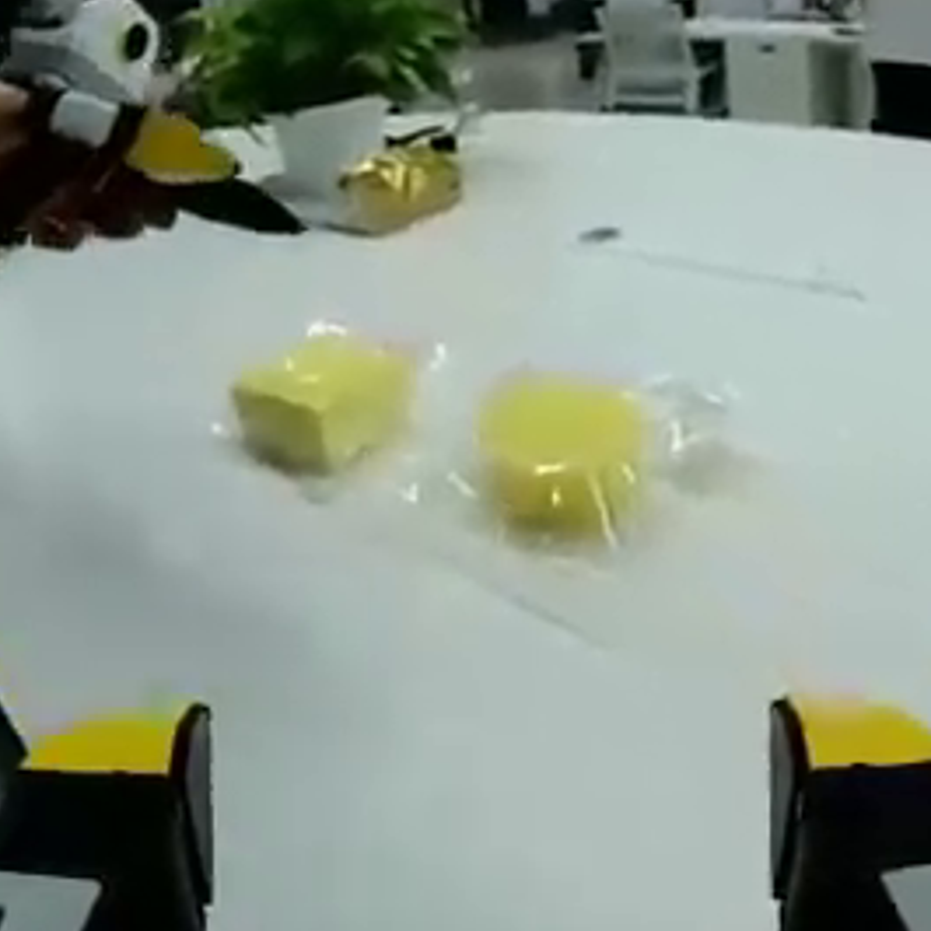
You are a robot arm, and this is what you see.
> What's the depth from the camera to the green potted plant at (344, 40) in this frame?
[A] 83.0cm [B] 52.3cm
[A] 83.0cm
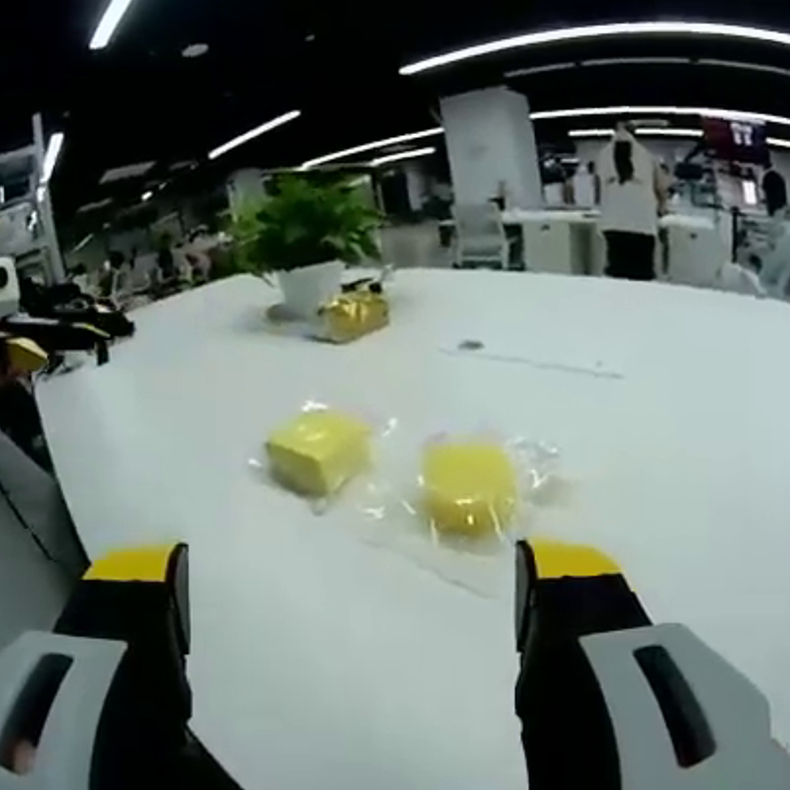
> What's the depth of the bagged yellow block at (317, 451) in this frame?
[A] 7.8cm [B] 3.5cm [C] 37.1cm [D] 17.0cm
[C] 37.1cm
